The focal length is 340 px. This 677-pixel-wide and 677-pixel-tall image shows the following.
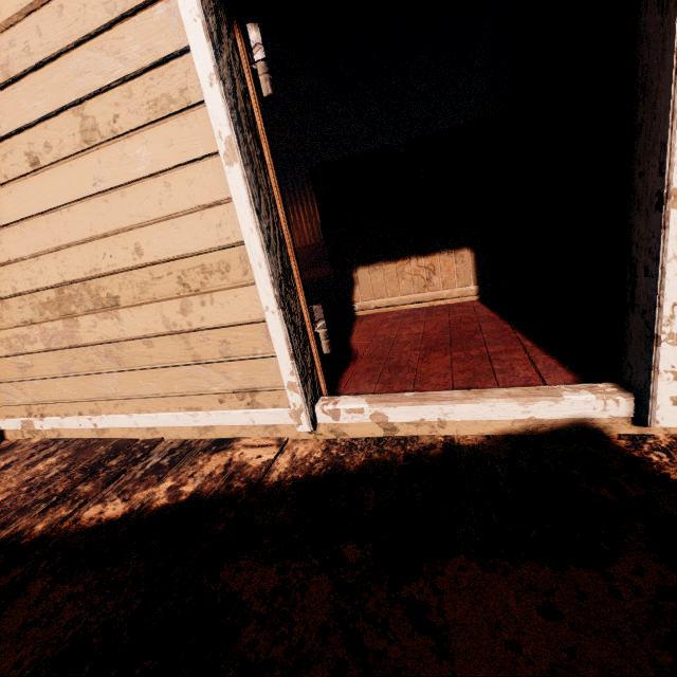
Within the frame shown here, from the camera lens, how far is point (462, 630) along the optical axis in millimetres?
957

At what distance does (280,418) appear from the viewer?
2.08 meters

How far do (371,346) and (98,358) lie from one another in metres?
2.10

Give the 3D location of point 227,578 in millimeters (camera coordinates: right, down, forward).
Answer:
(-421, 912, 1288)

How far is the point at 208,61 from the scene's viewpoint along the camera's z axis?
1.41 m

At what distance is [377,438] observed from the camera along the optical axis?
6.29 ft

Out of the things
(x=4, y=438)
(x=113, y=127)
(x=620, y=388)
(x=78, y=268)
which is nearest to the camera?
(x=620, y=388)

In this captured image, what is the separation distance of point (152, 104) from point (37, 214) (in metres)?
1.11

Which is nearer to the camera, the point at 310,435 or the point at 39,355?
the point at 310,435

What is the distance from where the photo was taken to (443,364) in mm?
2400

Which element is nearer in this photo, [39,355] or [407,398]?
[407,398]

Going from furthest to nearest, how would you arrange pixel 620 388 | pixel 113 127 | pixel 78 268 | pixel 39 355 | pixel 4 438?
1. pixel 4 438
2. pixel 39 355
3. pixel 78 268
4. pixel 113 127
5. pixel 620 388

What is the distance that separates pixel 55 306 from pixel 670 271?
332 cm

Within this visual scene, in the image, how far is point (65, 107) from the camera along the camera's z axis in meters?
1.79

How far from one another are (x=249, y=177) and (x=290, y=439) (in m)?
1.49

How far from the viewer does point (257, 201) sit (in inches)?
63.7

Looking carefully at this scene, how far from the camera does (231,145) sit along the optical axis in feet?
4.91

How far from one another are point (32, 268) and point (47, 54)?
1255 mm

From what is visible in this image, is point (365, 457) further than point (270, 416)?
No

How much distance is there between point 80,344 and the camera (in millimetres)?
2365

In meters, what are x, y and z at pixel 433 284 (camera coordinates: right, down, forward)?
(1.10, -0.63, 3.94)

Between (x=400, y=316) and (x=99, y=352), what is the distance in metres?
2.80

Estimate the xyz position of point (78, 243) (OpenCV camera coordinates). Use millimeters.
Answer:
(-1599, -583, 2084)
